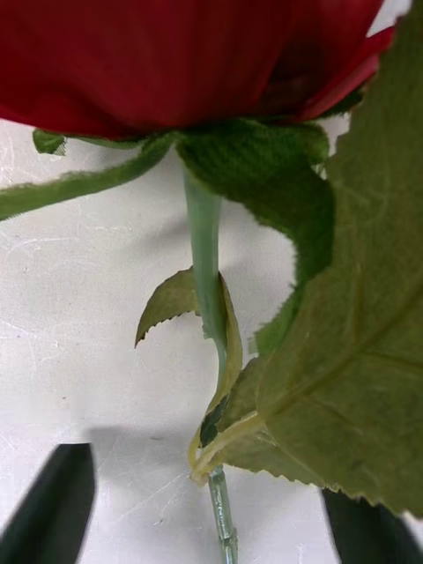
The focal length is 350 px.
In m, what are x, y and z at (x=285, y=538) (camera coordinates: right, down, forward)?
(0.028, 0.094, 0.125)

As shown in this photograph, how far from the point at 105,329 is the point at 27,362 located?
1.00 inches

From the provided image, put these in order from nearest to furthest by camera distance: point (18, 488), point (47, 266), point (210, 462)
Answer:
point (210, 462) < point (47, 266) < point (18, 488)

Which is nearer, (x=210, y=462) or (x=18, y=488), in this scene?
(x=210, y=462)

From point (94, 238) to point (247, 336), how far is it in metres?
0.05

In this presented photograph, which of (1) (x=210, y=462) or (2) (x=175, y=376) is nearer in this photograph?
(1) (x=210, y=462)

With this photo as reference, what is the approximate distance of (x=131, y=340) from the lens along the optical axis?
99 mm

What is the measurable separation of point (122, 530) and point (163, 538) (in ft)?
0.05

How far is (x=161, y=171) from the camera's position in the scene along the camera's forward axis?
0.281 feet

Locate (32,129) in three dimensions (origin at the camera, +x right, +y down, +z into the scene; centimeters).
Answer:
(-4.2, -3.6, 8.1)

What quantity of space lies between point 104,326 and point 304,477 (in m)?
0.06

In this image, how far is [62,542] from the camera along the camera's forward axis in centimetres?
8.6

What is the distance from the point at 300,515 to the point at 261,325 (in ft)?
0.25

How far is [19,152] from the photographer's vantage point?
83 millimetres

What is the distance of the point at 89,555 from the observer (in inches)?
4.85

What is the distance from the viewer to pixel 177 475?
0.375 feet

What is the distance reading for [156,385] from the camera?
0.10 m

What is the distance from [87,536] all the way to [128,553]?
0.02 m

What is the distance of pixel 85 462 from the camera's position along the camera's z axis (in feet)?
0.34

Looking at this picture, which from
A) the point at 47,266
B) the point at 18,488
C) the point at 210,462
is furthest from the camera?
the point at 18,488

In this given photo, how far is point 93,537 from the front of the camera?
12.1 cm

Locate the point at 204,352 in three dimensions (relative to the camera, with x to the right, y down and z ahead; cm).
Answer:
(-0.2, 2.0, 10.1)

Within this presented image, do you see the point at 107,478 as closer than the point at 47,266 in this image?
No
